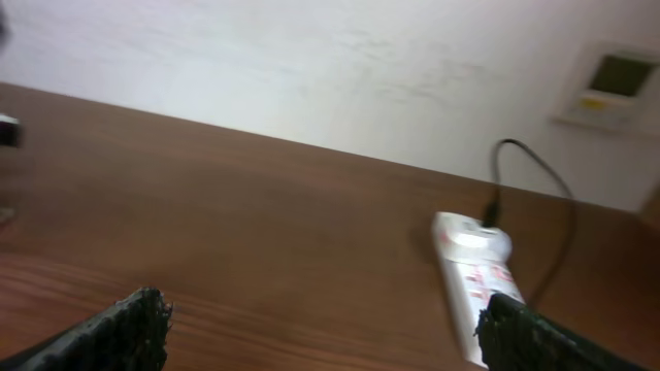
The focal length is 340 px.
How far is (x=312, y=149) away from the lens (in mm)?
613

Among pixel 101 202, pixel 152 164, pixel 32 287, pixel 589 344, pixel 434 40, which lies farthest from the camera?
pixel 434 40

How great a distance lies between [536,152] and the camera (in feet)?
2.026

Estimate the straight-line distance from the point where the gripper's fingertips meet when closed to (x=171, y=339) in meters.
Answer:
0.214

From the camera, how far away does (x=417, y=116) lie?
0.599m

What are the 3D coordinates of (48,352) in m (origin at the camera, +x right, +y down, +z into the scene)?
(-0.049, 0.030, 0.059)

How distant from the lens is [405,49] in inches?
21.69

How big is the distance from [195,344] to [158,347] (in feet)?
0.612

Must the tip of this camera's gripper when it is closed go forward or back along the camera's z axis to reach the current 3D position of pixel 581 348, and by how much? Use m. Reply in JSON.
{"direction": "back", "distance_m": 0.032}

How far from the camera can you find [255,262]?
34.0 cm

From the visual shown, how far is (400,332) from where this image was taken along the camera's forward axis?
0.296 metres

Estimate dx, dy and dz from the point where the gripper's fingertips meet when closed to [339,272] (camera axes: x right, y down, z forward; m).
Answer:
(0.014, 0.057, 0.254)

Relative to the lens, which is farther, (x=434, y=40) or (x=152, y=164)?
(x=434, y=40)

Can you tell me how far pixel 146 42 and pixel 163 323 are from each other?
0.618 m

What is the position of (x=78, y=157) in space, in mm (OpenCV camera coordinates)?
(-337, -37, 450)

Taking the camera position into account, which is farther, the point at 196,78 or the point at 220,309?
the point at 196,78

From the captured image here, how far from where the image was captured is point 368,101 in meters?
0.592

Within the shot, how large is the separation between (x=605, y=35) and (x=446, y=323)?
0.537 metres

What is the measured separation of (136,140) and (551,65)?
0.683 meters

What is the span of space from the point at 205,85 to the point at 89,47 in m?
0.213

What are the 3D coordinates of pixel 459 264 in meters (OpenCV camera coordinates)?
(0.139, 0.084, 0.349)

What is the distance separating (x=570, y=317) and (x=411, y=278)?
0.177 metres

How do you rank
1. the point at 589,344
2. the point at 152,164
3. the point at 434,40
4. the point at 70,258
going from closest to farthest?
the point at 589,344
the point at 70,258
the point at 152,164
the point at 434,40

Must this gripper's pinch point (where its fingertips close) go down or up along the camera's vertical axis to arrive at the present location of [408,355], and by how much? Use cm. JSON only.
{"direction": "down", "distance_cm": 10.8}

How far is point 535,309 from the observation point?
1.179ft

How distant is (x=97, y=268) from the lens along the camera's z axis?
0.298 meters
